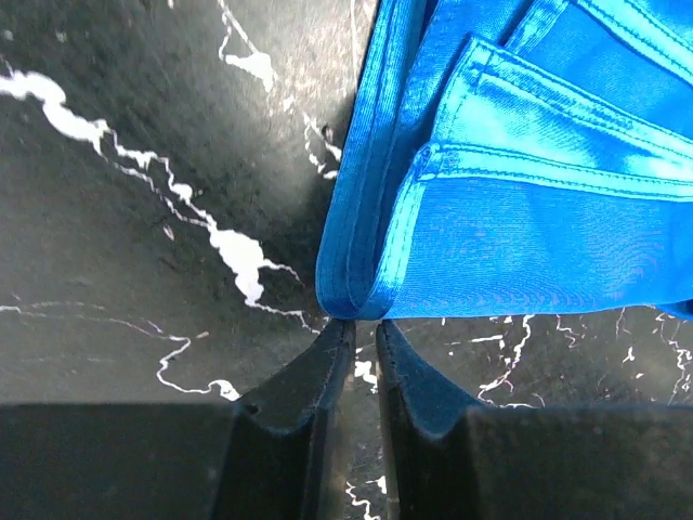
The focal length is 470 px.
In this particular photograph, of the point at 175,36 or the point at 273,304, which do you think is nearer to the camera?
the point at 175,36

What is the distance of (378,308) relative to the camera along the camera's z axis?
135 millimetres

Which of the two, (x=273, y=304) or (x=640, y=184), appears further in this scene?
(x=640, y=184)

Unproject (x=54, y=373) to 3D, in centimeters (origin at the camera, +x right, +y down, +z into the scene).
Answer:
(-8.1, 3.1, 13.2)

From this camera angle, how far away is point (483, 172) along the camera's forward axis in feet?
0.463

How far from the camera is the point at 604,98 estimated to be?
0.146 metres

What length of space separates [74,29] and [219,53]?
1.08 inches

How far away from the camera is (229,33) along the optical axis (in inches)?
4.05

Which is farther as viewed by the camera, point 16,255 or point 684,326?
point 684,326

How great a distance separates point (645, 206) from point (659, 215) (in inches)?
0.47

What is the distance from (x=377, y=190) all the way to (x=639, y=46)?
0.096 metres

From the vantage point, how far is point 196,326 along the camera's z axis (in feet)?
0.463

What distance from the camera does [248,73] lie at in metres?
0.109

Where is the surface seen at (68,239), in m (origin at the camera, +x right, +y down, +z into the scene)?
(-0.066, -0.005, 0.114)

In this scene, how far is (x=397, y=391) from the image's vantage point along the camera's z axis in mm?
84

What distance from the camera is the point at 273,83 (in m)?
0.112

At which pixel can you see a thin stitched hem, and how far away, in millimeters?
(612,179), 164 millimeters
